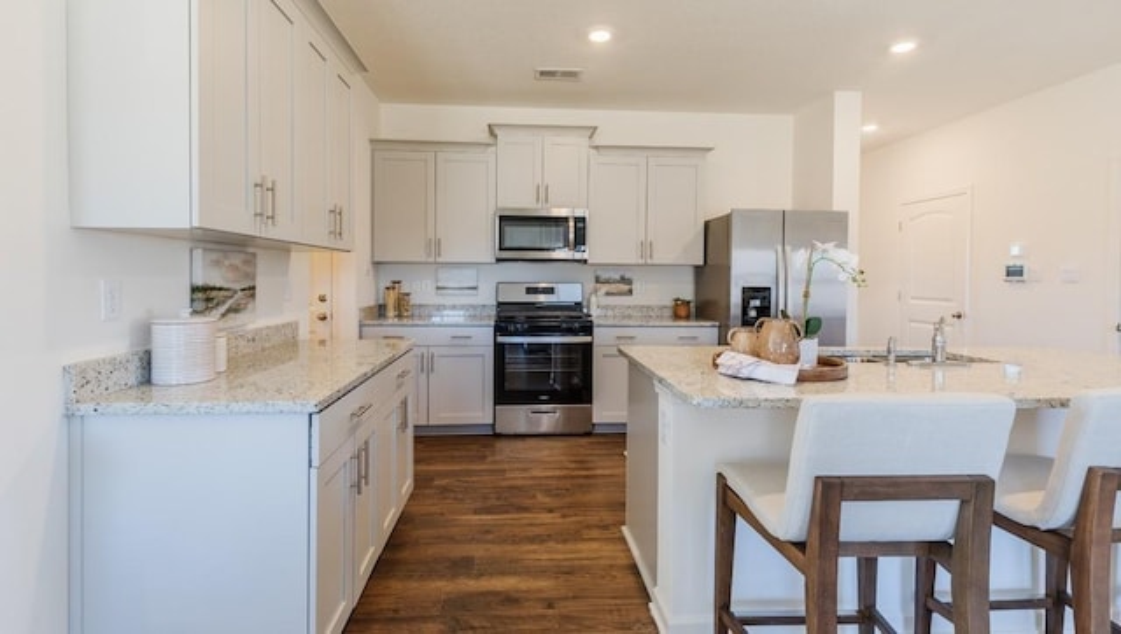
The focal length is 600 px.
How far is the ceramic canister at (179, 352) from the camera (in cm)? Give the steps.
Edges: (182, 317), (182, 385)
Real size ≈ 21.0 cm
Size in the image = 385 - 317 = 68 px
Distance = focal length · real size / size in the image = 600 · 21.0 / 68 = 185.3 cm
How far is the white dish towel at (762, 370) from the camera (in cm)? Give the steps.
Edges: (714, 360), (798, 378)
Real size ≈ 26.3 cm
Size in the image = √((798 - 714)² + (378 - 360)²) = 86 px
Distance = focal length · real size / size in the image = 600 · 26.3 / 86 = 183.5 cm
